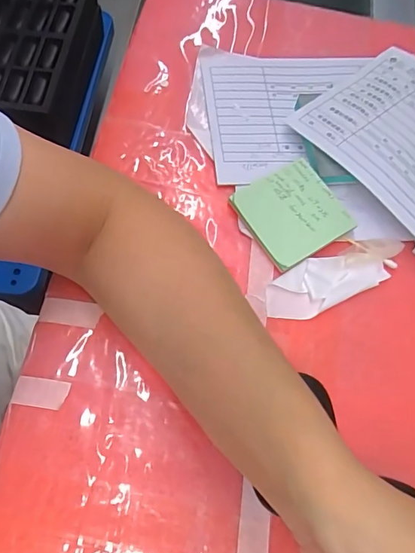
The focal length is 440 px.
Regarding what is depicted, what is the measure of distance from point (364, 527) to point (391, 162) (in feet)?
0.98

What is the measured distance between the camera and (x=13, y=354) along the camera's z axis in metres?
0.45

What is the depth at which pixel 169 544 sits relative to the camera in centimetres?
26.9

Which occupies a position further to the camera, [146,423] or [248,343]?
[146,423]

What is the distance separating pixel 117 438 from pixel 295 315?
0.16 metres

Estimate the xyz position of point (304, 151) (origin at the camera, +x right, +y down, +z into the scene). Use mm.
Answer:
(86, -112, 407)

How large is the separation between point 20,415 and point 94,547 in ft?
0.32

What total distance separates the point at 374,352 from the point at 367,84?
0.25 metres

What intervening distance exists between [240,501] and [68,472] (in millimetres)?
114

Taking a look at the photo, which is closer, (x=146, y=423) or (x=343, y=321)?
(x=146, y=423)

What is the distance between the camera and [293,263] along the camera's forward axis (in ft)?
1.16

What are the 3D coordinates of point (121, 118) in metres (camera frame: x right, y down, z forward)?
(-0.079, -0.143, 0.407)

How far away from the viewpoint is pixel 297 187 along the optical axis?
14.86 inches

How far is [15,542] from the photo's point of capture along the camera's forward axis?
25.8 centimetres

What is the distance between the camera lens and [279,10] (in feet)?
1.61

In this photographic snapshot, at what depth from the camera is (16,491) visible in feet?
0.88

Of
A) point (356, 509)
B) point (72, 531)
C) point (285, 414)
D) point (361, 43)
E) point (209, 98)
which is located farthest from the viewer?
point (361, 43)

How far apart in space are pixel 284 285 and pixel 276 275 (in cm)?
1.0

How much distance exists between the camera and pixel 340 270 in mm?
360

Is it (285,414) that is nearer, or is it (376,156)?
(285,414)

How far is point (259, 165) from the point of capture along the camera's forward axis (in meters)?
0.40

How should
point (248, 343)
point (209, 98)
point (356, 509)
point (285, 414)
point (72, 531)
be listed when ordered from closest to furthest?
1. point (356, 509)
2. point (285, 414)
3. point (248, 343)
4. point (72, 531)
5. point (209, 98)

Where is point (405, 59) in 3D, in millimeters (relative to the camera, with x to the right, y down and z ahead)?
(185, -203, 436)
